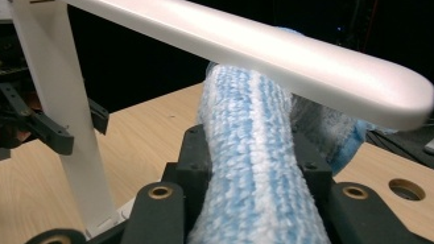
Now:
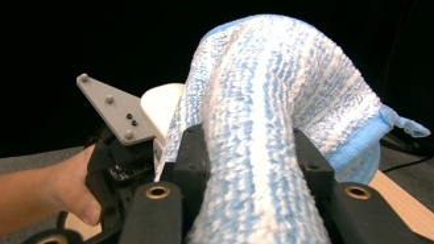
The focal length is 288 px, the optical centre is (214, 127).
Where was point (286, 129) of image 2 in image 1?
moved
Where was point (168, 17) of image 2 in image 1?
hidden
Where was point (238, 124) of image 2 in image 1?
moved
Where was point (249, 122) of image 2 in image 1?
moved
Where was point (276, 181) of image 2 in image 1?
moved
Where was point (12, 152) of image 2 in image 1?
out of view
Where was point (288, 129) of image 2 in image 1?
moved
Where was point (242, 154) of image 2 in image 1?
moved
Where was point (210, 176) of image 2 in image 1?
moved
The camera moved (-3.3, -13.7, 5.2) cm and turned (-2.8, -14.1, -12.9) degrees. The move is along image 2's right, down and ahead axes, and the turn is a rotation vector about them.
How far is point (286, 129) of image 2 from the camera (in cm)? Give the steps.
Same point in image 1: it moved, so can't triangulate
Estimated depth ~ 8.5 cm
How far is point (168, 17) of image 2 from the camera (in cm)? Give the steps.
Same point in image 1: hidden, so can't triangulate
Estimated depth ~ 114.7 cm
